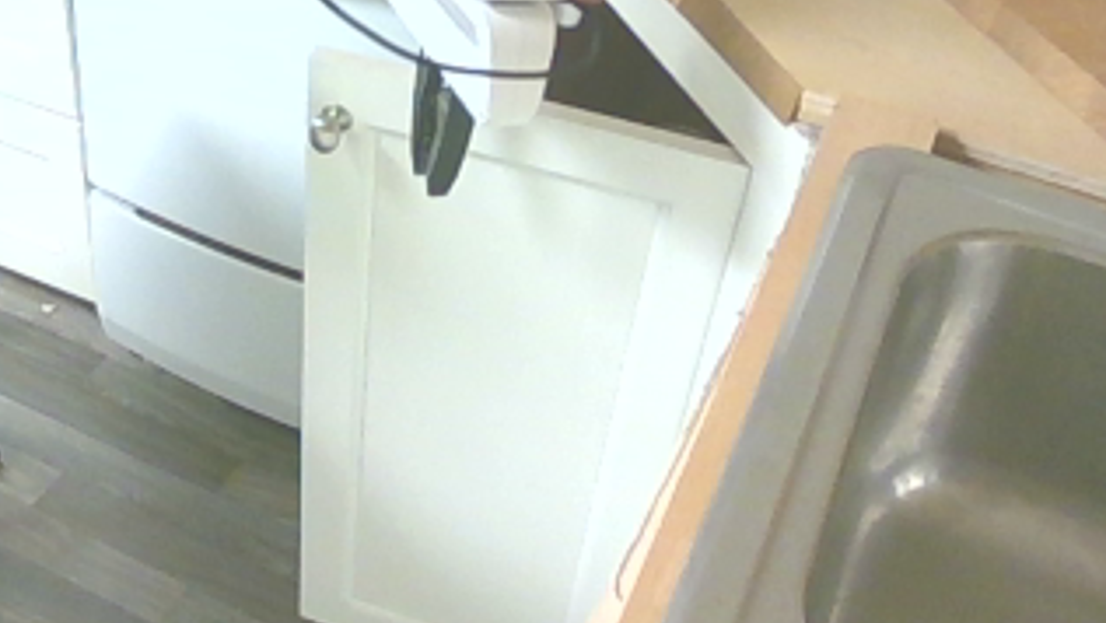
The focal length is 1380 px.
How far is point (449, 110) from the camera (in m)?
0.92
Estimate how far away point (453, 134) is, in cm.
93.9
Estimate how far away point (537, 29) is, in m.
0.83
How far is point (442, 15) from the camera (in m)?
0.90
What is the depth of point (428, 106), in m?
0.96
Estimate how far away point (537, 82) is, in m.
0.84
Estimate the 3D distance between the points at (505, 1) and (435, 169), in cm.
16.5
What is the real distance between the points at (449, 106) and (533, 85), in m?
0.09
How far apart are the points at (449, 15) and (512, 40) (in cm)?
7.7
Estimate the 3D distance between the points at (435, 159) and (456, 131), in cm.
2.6
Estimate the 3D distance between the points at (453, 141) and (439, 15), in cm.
8.9
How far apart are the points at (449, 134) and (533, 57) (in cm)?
11.8
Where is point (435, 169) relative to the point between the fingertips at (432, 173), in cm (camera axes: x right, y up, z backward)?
0.1, 0.2, 2.5
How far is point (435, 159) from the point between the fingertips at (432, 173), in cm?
3.3
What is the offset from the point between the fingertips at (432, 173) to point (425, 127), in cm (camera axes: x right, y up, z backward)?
-0.6, 3.2, 1.1
